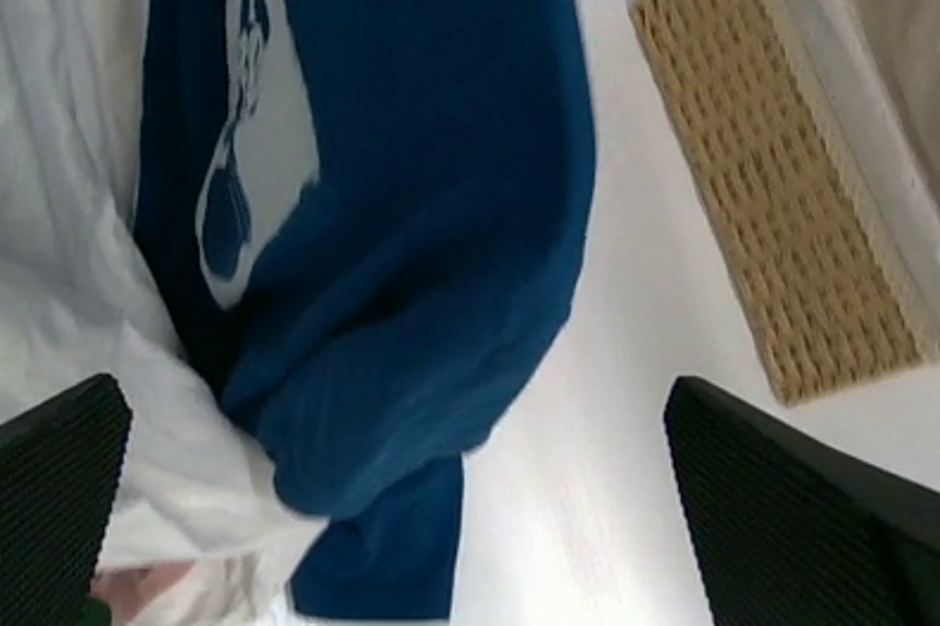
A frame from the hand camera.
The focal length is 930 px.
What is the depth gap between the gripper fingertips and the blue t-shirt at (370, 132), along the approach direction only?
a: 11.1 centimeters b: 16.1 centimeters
b

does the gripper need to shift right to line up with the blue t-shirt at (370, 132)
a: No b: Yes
a

